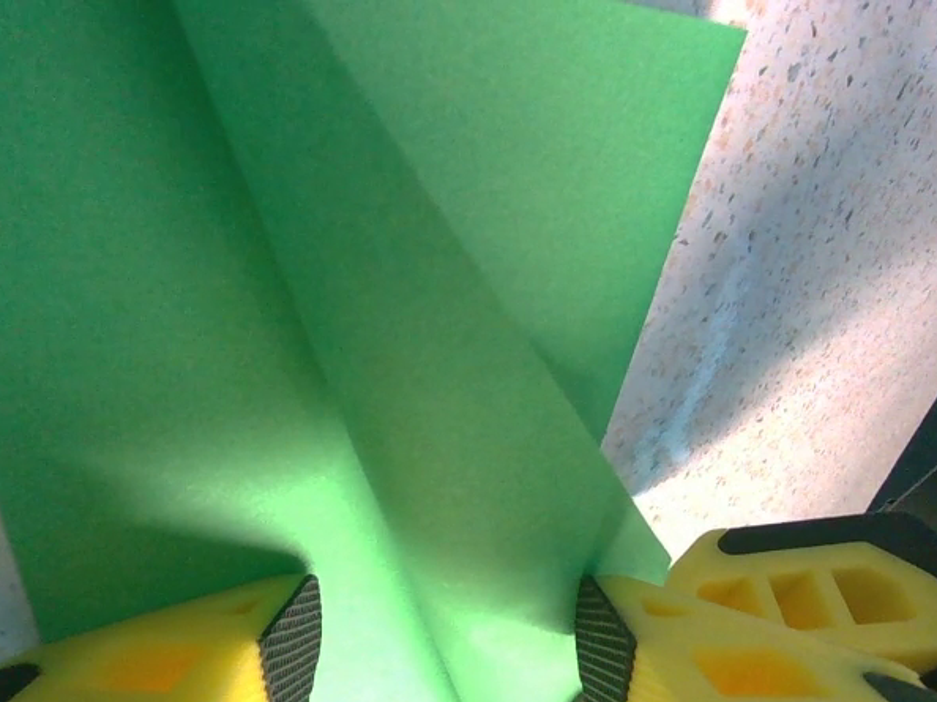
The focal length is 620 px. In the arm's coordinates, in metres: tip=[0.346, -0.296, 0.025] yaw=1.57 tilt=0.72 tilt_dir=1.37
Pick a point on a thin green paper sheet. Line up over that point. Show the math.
Thin green paper sheet: pixel (169, 445)
Spot straight below the gripper: (429, 587)
Error right in the picture: about -0.028 m
Error up in the picture: about 0.037 m
Picture right, in the arm's axes = (cos(yaw), sin(yaw)) = (cos(1.57), sin(1.57)) = (0.001, 1.000)
Picture up, in the arm's axes = (-sin(yaw), cos(yaw)) = (-1.000, 0.001)
Move = error right * picture right + error up * picture up = -0.028 * (0.001, 1.000) + 0.037 * (-1.000, 0.001) = (-0.037, -0.028) m
Target = tip + move = (0.346, -0.296) + (-0.037, -0.028) = (0.309, -0.324) m
Length of the move = sqrt((-0.037)^2 + (-0.028)^2) = 0.046 m
Lined up before the move (within 0.02 m)? 0.046 >= 0.02, so no
